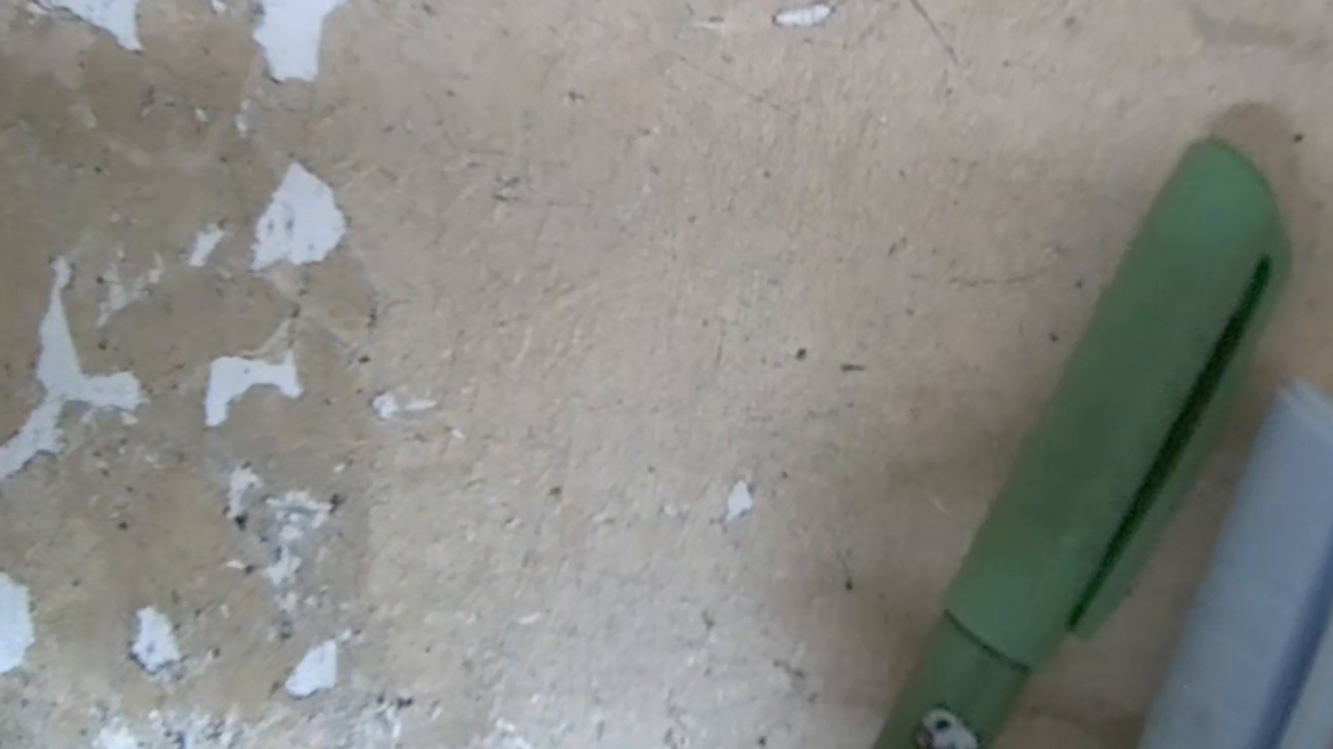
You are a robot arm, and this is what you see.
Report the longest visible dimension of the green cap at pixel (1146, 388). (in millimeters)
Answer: 58
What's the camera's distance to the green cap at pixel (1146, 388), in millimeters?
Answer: 116
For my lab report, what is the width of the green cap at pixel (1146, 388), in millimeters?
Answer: 18
